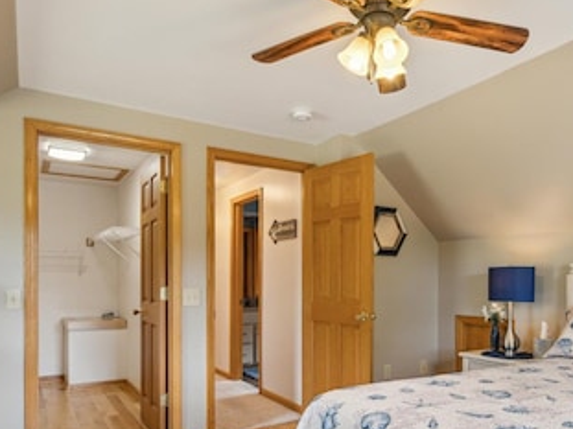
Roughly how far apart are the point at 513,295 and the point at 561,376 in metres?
1.23

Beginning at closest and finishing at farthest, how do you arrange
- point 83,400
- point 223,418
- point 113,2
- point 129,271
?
point 113,2
point 223,418
point 83,400
point 129,271

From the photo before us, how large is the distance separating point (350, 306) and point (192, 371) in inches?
48.8

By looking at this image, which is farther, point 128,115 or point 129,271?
point 129,271

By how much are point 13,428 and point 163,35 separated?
2.40 m

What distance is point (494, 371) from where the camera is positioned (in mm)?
2300

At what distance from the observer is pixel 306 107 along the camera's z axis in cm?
345

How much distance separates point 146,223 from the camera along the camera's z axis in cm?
440

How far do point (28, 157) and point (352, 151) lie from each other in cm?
225

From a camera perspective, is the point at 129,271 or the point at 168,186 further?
the point at 129,271

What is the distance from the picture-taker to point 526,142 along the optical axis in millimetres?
3069

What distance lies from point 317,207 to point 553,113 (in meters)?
1.84

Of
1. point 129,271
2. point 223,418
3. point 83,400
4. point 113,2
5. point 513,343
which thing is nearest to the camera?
point 113,2

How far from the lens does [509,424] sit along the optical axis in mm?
1423

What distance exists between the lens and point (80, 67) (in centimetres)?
302

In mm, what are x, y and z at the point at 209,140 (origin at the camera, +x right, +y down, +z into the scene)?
(-538, -509, 3829)

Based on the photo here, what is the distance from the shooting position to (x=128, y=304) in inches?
232

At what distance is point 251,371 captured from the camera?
590 centimetres

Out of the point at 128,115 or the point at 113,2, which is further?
the point at 128,115

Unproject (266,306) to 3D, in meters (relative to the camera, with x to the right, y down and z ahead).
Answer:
(-0.19, 0.99, 5.10)

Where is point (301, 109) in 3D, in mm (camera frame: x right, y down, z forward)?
(126, -687, 3468)

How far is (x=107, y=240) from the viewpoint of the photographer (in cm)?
594

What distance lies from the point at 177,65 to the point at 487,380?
2.32 metres
